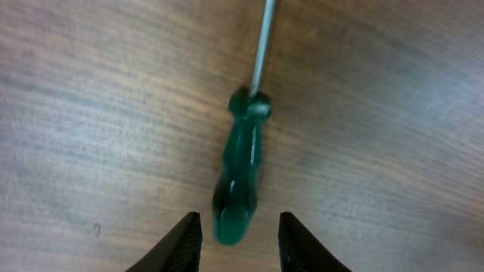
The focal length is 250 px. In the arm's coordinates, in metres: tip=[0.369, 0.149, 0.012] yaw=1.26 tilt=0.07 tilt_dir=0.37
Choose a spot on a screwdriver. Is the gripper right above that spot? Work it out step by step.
Screwdriver: pixel (234, 202)
Where the gripper would land: (239, 207)
Error right in the image ~ -0.002 m
Error up in the image ~ 0.003 m
Image right, in the arm's axes = (cos(yaw), sin(yaw)) = (cos(1.26), sin(1.26)) = (0.306, 0.952)
Image up, in the arm's axes = (-sin(yaw), cos(yaw)) = (-0.952, 0.306)
Move = error right * image right + error up * image up = -0.002 * (0.306, 0.952) + 0.003 * (-0.952, 0.306) = (-0.003, -0.001) m
New position = tip + move = (0.369, 0.149) + (-0.003, -0.001) = (0.366, 0.148) m
Distance to move = sqrt((-0.003)**2 + (-0.001)**2) = 0.003 m
Lined up (within 0.02 m)? 0.003 < 0.02, so yes
